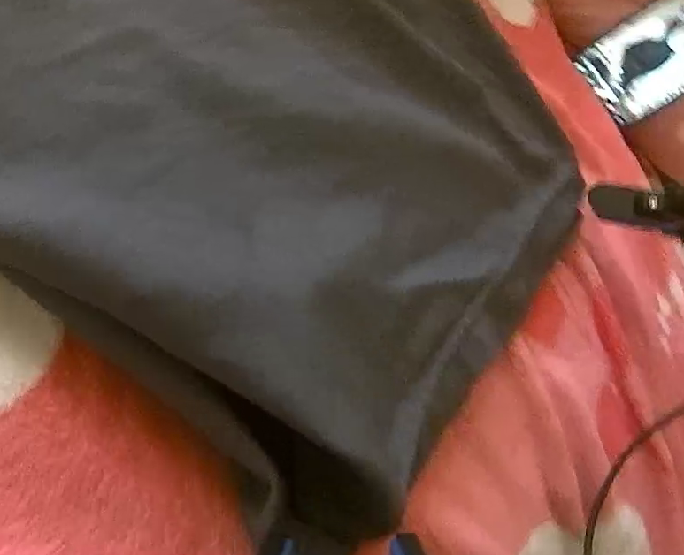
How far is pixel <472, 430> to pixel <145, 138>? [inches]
6.3 in
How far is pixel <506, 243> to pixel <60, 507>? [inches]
8.5 in
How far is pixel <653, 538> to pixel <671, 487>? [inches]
1.8 in
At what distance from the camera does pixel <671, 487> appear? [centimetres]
37.0 cm
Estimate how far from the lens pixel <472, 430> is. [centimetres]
24.8 cm
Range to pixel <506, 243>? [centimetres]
28.8 cm
